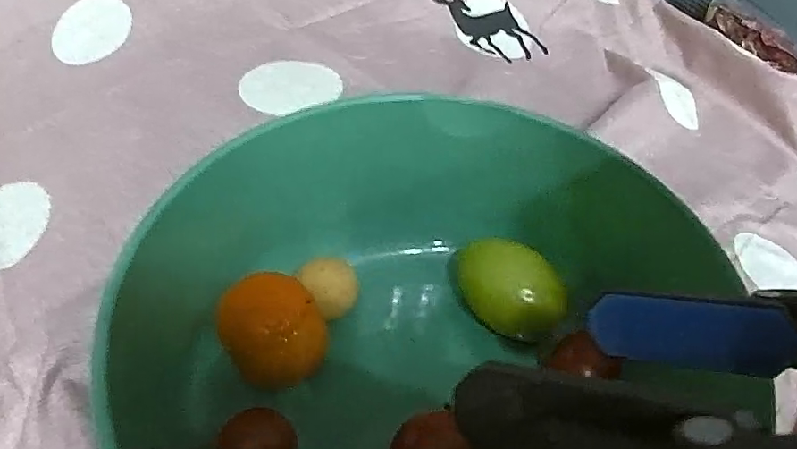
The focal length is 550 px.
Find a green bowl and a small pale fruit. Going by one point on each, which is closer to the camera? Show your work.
Green bowl: pixel (672, 220), depth ≈ 18.5 cm
Small pale fruit: pixel (328, 287), depth ≈ 21.8 cm
Depths: 18.5 < 21.8
Closer: green bowl
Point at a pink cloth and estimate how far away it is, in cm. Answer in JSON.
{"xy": [73, 122], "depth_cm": 30.5}
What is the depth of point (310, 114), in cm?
19.7
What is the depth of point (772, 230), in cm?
32.4
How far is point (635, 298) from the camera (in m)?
0.13
